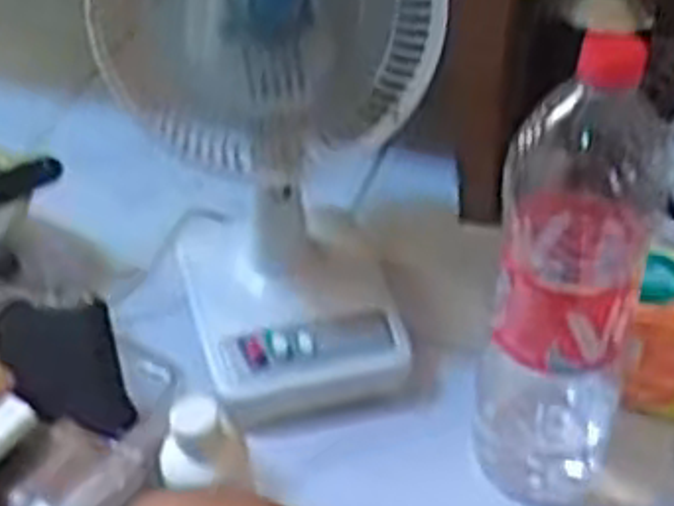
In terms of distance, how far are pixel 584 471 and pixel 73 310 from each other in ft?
1.101

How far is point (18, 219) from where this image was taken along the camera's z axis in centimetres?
91.9

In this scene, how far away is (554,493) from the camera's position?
805mm

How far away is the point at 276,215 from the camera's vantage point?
0.887 meters

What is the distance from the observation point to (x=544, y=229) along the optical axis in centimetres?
75.1

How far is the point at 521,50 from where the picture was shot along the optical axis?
1.083m

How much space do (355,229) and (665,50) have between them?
13.02 inches

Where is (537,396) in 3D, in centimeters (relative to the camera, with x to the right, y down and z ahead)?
(12.8, 9.3, 80.8)

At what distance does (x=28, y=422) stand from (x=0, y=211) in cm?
23.9

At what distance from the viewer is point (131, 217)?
3.470ft

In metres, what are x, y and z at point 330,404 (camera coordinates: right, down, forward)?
(-0.005, 0.104, 0.847)

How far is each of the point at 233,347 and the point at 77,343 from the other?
0.118 m

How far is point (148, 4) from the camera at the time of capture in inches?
30.41

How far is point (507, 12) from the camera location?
40.41 inches

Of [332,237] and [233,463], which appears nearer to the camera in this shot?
[233,463]

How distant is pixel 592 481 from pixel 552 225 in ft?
0.571

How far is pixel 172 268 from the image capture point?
94.3 centimetres

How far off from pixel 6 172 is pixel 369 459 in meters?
0.336

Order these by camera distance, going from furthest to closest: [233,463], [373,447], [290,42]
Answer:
[373,447] → [290,42] → [233,463]

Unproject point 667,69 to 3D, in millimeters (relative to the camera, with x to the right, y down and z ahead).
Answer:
(281, -156, 1091)

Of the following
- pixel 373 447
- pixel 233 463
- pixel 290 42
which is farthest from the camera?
pixel 373 447

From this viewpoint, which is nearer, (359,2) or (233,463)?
(233,463)
